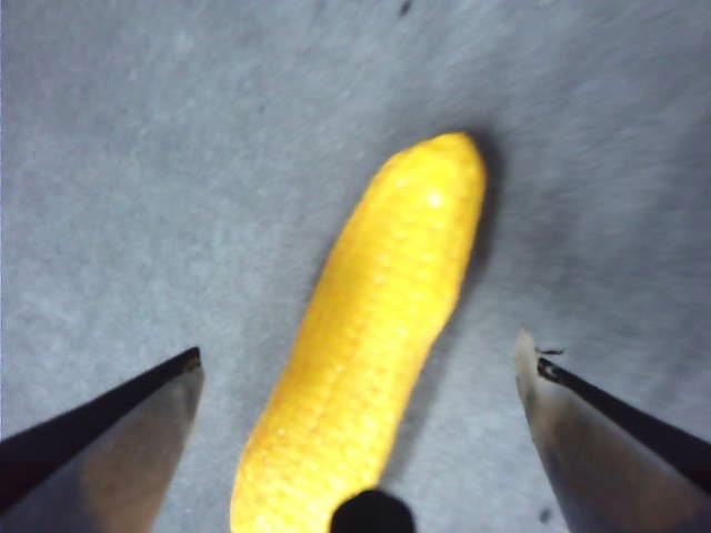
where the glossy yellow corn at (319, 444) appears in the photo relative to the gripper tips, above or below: Below.
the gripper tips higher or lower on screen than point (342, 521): Higher.
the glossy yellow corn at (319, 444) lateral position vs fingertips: Left by 1.2 centimeters.
